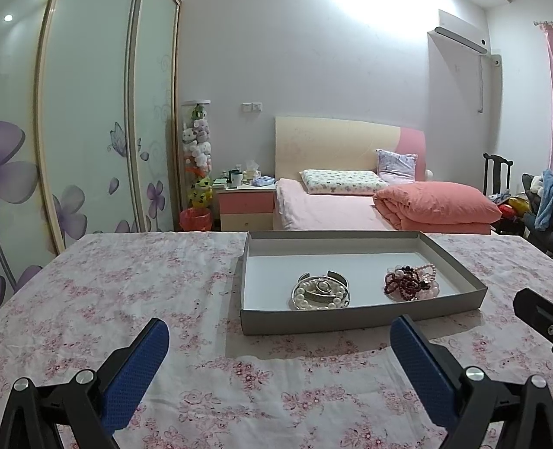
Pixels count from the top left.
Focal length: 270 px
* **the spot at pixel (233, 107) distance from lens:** 2.17 meters
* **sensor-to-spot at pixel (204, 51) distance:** 1.96 meters
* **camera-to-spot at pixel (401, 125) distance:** 2.28 meters
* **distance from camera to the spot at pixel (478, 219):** 1.20 meters
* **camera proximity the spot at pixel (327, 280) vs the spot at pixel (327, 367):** The spot at pixel (327, 367)
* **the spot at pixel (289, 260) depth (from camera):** 0.42 meters
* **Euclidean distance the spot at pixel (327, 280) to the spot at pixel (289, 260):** 0.09 meters
